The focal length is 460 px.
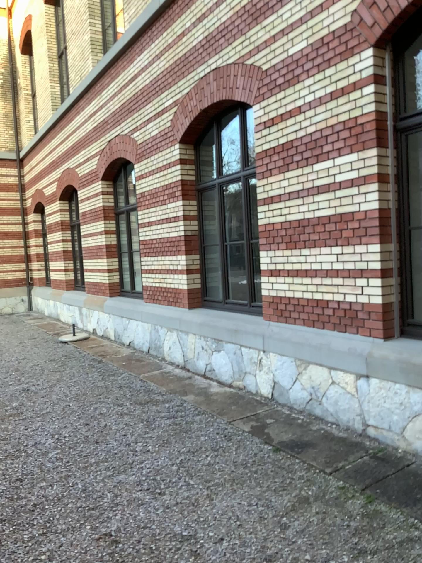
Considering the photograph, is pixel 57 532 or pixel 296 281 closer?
pixel 57 532

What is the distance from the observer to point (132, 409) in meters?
4.89

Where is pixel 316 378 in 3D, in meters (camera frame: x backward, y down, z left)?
(-4.35, 0.97, -1.00)

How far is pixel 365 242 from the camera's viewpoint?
389cm

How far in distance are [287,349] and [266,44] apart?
10.1ft

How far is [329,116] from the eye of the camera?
408cm

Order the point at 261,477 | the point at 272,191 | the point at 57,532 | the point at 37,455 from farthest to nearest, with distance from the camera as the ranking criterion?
the point at 272,191 → the point at 37,455 → the point at 261,477 → the point at 57,532

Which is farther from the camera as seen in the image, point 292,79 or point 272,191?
point 272,191

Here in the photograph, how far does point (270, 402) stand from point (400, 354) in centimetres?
165

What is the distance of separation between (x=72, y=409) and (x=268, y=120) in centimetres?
370

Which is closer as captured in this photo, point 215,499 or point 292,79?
point 215,499

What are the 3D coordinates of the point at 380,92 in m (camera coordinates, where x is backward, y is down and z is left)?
(-3.76, -1.49, -1.39)

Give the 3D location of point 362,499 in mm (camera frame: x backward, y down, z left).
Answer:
(-2977, 1443, -984)

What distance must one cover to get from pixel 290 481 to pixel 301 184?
2.63 meters

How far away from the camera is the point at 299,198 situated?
4.48 meters

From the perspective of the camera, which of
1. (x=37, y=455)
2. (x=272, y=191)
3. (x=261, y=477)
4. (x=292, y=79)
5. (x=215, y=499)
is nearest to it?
(x=215, y=499)

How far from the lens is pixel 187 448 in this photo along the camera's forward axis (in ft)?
12.6

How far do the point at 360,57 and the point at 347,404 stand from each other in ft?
9.58

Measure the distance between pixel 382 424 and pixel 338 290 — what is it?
1176 mm

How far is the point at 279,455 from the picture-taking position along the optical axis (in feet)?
12.0

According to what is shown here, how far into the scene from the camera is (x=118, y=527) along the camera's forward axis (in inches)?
110

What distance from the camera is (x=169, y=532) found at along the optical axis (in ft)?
8.89

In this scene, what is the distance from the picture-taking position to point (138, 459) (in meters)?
3.70
